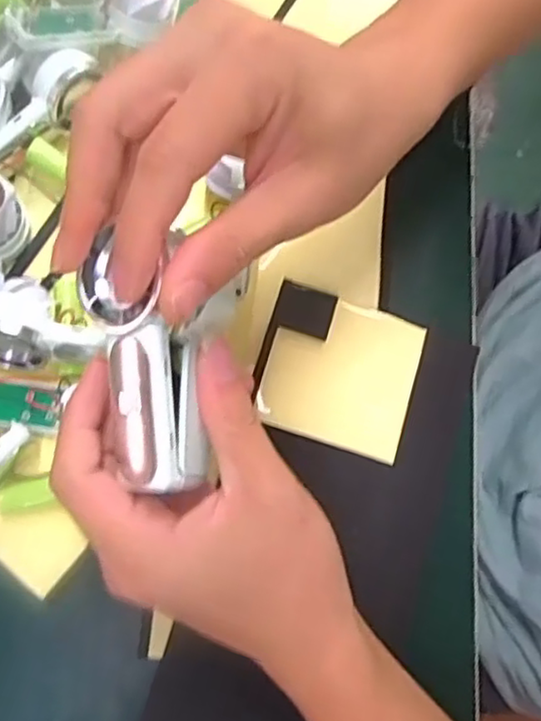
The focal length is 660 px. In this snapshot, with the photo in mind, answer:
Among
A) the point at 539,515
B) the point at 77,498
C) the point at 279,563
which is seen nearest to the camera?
the point at 77,498

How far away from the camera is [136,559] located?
220mm

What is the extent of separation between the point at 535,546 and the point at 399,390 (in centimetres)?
16.0

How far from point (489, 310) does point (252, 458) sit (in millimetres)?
304

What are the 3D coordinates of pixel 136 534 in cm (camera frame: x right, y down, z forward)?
(-4.7, 5.9, 21.9)

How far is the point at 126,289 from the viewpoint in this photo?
0.702 feet

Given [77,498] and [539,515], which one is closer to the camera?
[77,498]

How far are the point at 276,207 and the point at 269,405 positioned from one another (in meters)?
0.139

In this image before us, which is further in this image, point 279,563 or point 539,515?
point 539,515

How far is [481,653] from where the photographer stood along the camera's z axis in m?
0.466

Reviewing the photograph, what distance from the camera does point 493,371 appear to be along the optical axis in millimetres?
467

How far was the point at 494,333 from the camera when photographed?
0.479 metres

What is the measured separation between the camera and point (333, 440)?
13.44 inches

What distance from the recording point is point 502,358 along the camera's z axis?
469 millimetres

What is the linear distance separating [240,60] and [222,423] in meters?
0.123

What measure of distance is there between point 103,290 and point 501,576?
33.8cm

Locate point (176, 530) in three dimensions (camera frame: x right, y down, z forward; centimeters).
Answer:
(-3.3, 5.9, 22.4)

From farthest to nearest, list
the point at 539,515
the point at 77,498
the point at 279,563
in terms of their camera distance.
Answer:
the point at 539,515 > the point at 279,563 > the point at 77,498

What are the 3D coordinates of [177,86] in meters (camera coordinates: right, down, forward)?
(-0.031, -0.088, 0.214)

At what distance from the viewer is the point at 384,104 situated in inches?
9.47

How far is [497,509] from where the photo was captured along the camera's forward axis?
0.456 metres

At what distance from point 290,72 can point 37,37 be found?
0.599 ft
